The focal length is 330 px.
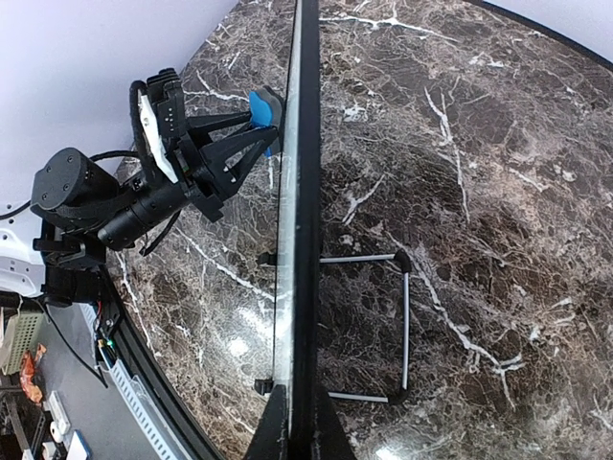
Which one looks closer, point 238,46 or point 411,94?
point 411,94

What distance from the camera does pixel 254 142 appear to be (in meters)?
0.300

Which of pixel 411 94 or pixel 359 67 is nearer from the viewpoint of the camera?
pixel 411 94

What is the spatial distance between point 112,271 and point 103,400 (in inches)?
10.07

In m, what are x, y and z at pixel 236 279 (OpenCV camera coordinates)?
(-0.079, 0.062, 0.414)

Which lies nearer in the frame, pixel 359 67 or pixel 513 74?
pixel 513 74

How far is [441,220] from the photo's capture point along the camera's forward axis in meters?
0.314

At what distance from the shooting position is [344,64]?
407mm

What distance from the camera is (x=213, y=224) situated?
0.450 meters

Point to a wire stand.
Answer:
(406,326)

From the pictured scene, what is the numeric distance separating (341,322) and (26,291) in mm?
473

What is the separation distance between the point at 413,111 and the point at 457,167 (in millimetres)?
86

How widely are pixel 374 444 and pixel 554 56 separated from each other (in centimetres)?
49.7

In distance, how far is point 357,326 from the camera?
331mm

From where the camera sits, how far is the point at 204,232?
0.454m

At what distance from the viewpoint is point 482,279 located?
0.284 metres

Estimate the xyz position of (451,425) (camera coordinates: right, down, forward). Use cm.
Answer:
(15.4, 19.5, 26.4)

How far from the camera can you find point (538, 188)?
271mm
